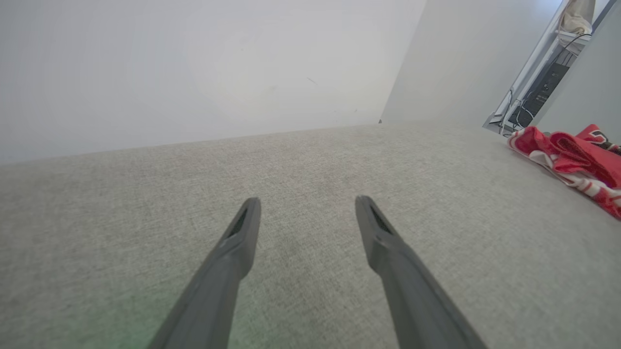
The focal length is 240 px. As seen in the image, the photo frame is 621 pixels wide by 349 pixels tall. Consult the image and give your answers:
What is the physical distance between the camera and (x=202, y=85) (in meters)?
0.339

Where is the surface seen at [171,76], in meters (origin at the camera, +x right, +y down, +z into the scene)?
(-0.182, -0.120, 0.312)

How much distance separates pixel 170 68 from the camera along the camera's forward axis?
30.6 centimetres

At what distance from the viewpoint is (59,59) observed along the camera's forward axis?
0.239m

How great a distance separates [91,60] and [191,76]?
0.356 ft

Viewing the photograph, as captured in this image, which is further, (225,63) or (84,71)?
(225,63)

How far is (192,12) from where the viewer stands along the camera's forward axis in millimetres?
285

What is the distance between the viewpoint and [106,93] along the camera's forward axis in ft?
0.918

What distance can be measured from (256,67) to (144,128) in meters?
0.185

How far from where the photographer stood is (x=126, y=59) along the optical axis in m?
0.275

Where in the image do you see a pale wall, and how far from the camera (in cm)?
[194,72], 32.5 cm

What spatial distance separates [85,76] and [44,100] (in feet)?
0.168

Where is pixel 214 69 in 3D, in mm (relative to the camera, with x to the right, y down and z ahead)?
(-132, -139, 337)

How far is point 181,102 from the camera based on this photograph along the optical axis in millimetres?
336

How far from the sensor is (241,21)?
322 millimetres
